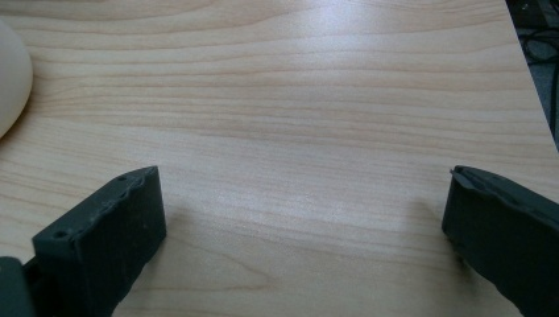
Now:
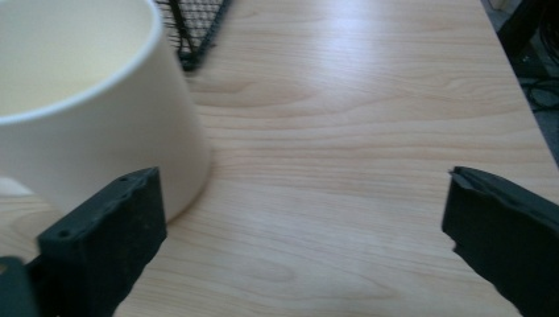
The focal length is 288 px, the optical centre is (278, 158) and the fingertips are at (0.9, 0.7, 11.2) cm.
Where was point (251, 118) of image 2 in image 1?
[115, 35]
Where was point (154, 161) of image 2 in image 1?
out of view
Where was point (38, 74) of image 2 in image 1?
out of view
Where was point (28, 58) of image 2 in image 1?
out of view
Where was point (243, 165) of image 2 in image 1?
[87, 98]
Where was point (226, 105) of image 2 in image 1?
[84, 18]
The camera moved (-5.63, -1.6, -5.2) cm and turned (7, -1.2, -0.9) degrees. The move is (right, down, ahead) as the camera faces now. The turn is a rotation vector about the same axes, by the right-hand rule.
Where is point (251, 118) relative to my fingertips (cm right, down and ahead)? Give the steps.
In image 1: (115, 35)
Lens distortion: small
Corrected for the turn = (115, 35) rotated by (-7, 1.2, 0.9) degrees = (131, 74)
Parallax in x = 131 − 251 = -120 px
Pixels from centre = 131 − 278 = -147 px
Depth = (focal length × move right − pixels from centre × move ahead) / parallax = (288 × (-5.63) − (-147) × (-5.2)) / (-120) = (-1621.44 − 764.4) / (-120) = -2385.84 / (-120) = 19.9 cm
Right of the camera = (x − centre x) × depth / focal length = (251 − 278) × 19.9 / 288 = -1.9 cm
Down from the camera = (y − centre y) × depth / focal length = (118 − 158) × 19.9 / 288 = -2.8 cm
Offset = (right, down, depth) − fingertips = (-1.9, -2.8, 19.9) − (0.9, 0.7, 11.2) = (-2.8, -3.5, 8.7) cm
Between the fingers? no
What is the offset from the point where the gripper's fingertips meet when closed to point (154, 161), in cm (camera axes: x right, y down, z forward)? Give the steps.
In image 1: out of view, so can't triangulate
Estimated depth ≈ 11.9 cm
Right of the camera = (x − centre x) × depth / focal length = (154 − 278) × 11.9 / 288 = -5.1 cm
Down from the camera = (y − centre y) × depth / focal length = (161 − 158) × 11.9 / 288 = 0.1 cm
Offset = (right, down, depth) − fingertips = (-5.1, 0.1, 11.9) − (0.9, 0.7, 11.2) = (-6.0, -0.6, 0.7) cm
Between the fingers? no
